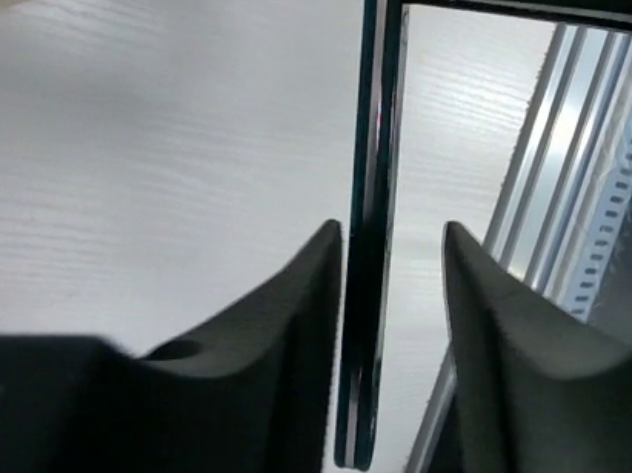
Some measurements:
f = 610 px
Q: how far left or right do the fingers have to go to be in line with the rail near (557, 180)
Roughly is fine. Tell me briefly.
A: For the rail near (557, 180): 11cm right.
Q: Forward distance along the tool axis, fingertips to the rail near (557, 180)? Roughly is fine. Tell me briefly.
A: Still 16cm.
